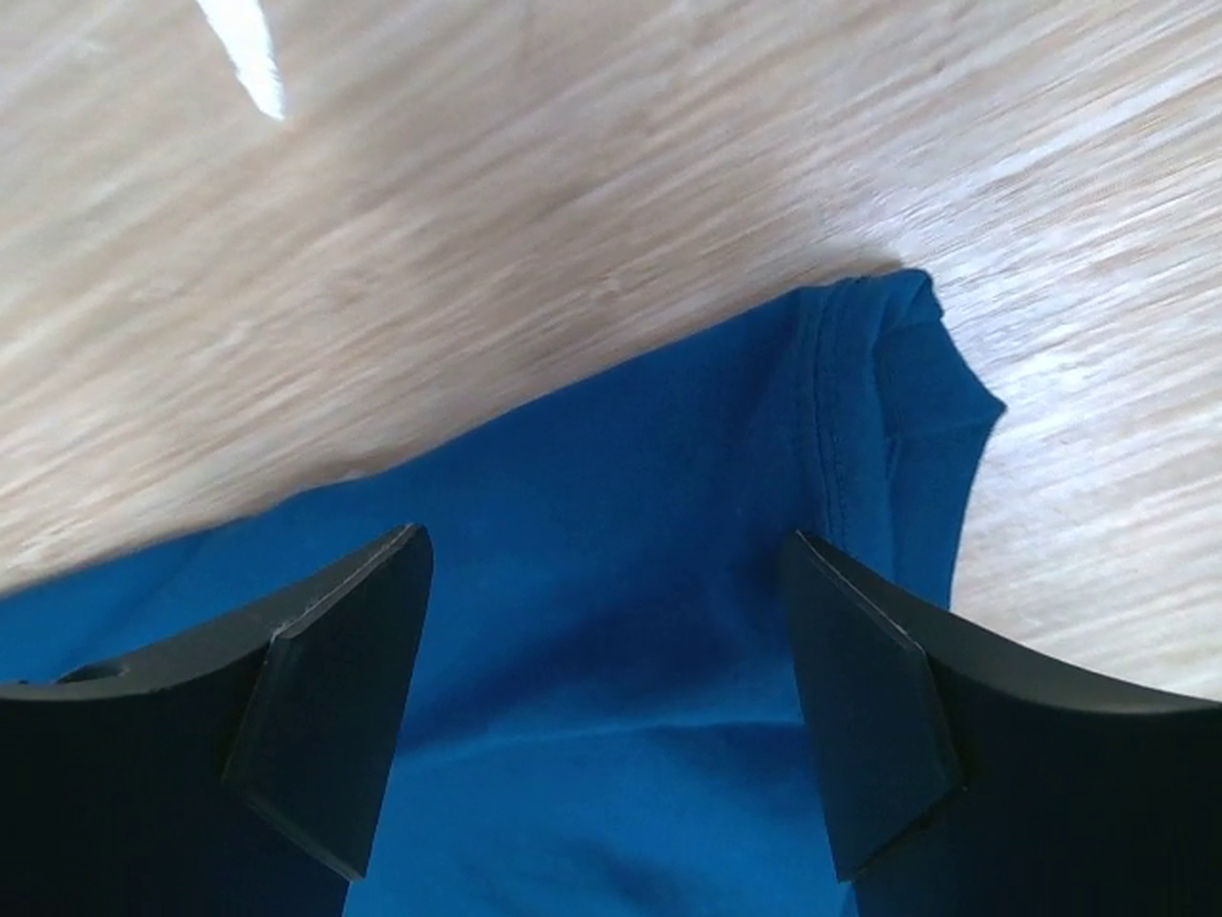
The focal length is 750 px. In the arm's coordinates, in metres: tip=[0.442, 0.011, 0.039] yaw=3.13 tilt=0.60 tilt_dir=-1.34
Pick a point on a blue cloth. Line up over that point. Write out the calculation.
Blue cloth: pixel (604, 755)
Spot straight below the gripper: (615, 513)
Gap right in the image ≈ -0.003 m
Gap up in the image ≈ -0.065 m
Image right, in the arm's axes = (cos(yaw), sin(yaw)) = (cos(3.13), sin(3.13)) = (-1.000, 0.012)
Image up, in the arm's axes = (-sin(yaw), cos(yaw)) = (-0.012, -1.000)
Move = gap right · image right + gap up · image up = -0.003 · (-1.000, 0.012) + (-0.065) · (-0.012, -1.000) = (0.004, 0.065) m
New position = tip + move = (0.442, 0.011) + (0.004, 0.065) = (0.446, 0.076) m
Distance to move = √(0.004² + 0.065²) = 0.065 m
Lined up before the move (within 0.02 m)? 0.065 ≥ 0.02, so no
